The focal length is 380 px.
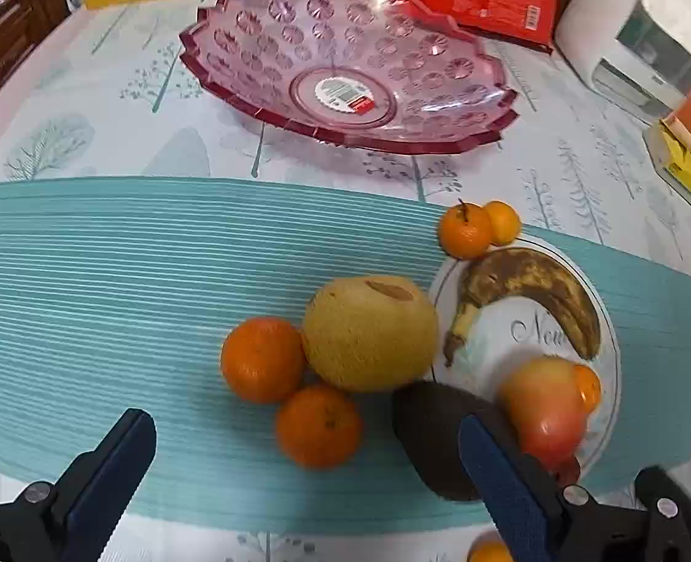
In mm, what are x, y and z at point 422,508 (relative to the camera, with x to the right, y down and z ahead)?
(50, 135, 195)

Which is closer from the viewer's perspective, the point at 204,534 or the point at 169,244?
the point at 204,534

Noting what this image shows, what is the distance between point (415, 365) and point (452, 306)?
0.305ft

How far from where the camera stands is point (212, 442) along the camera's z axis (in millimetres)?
188

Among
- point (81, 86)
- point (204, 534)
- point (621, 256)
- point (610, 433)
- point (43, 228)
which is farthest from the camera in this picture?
point (621, 256)

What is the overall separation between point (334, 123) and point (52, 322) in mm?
265

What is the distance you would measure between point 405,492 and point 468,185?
0.793ft

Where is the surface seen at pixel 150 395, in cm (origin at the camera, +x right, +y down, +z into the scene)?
(-11.2, 6.5, 19.0)

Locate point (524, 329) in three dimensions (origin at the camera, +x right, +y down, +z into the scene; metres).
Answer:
(0.135, 0.034, 0.259)

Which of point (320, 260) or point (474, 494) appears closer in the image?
point (474, 494)

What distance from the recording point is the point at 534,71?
447mm

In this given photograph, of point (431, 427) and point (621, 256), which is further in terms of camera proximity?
point (621, 256)

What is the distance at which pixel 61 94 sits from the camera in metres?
0.27

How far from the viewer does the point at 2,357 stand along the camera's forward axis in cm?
17.2

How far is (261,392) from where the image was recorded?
17.9 centimetres

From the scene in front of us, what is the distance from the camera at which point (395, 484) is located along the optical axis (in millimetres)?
198

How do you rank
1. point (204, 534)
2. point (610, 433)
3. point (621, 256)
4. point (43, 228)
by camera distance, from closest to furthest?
point (204, 534) → point (43, 228) → point (610, 433) → point (621, 256)

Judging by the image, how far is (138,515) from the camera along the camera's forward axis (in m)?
0.16

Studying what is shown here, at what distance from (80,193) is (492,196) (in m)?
0.34

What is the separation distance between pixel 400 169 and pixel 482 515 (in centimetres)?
26.1

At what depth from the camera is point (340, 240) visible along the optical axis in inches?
10.08

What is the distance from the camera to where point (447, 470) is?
167 mm

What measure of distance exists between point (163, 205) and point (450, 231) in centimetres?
20.0
